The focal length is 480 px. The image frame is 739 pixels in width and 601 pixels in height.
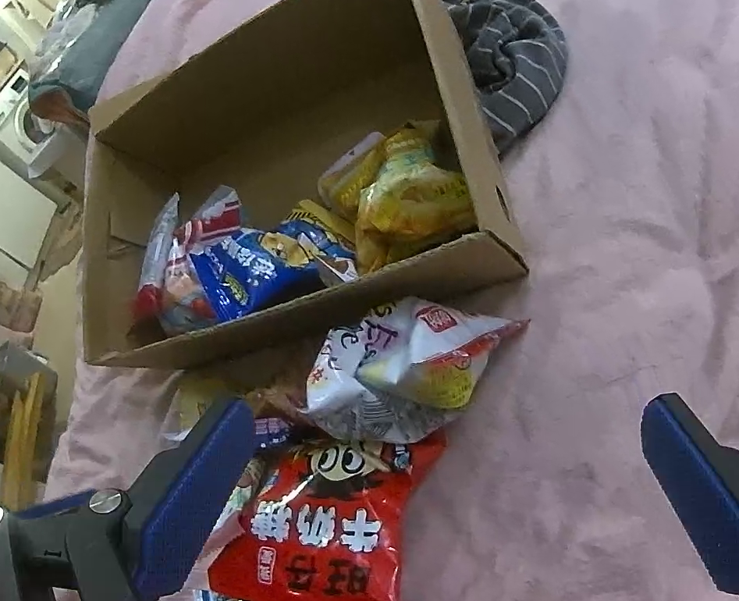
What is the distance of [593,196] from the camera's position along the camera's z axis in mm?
245

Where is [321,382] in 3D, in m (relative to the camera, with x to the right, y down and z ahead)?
(-0.020, 0.033, 0.194)

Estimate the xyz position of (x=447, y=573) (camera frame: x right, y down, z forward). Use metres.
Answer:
(0.031, 0.127, 0.196)

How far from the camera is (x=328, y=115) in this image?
1.124 feet

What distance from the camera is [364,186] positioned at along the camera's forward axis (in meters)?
0.272

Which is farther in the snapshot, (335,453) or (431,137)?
(431,137)

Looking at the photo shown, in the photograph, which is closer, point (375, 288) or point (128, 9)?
point (375, 288)

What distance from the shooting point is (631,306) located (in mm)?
209

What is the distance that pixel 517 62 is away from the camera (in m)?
0.274

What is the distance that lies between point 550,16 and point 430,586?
15.40 inches

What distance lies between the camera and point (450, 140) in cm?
27.6

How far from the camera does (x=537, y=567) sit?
0.176 meters

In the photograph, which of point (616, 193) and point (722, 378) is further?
point (616, 193)

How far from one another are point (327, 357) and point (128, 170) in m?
0.274

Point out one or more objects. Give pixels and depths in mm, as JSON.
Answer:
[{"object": "cardboard box", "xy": [280, 151], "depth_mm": 359}, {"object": "silver-and-white bag", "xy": [405, 369], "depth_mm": 191}, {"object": "grey striped cloth", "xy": [506, 57], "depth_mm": 286}]

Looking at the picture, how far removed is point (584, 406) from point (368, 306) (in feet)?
0.366

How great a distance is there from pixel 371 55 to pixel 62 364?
1.803 meters

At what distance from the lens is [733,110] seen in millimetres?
208
